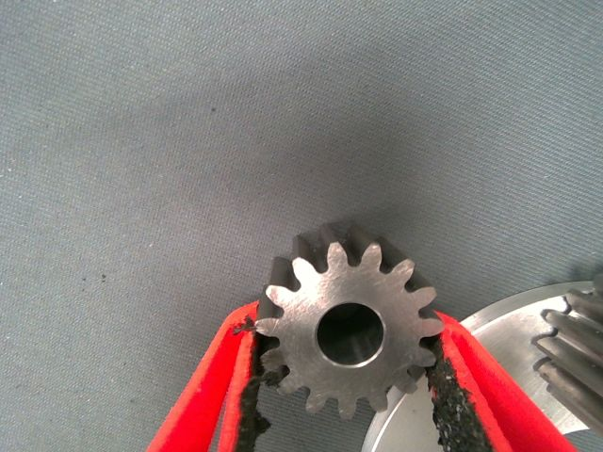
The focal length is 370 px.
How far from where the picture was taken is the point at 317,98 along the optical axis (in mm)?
99

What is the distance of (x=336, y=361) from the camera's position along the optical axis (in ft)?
0.254

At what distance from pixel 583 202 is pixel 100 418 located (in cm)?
16.1

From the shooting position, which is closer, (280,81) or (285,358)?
(285,358)

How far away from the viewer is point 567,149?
10.5 centimetres

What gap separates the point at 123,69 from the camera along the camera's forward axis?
0.094 metres

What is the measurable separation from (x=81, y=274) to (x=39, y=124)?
0.042m

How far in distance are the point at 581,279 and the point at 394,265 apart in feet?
0.255

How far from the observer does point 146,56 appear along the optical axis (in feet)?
0.309

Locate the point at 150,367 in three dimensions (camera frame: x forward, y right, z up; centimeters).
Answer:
(11.0, -4.8, -4.1)

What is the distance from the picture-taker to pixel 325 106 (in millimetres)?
99

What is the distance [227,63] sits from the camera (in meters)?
0.096

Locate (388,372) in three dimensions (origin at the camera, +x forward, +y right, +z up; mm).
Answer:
(78, 17, -30)

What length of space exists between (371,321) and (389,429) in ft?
0.171

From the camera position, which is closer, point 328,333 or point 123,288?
point 328,333

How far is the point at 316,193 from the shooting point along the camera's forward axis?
10.4 centimetres

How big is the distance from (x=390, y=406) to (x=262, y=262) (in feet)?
0.192

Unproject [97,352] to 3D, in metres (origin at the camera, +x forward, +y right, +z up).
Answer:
(0.109, -0.063, -0.037)

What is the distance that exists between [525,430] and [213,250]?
0.270 feet

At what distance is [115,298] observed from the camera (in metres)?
0.106
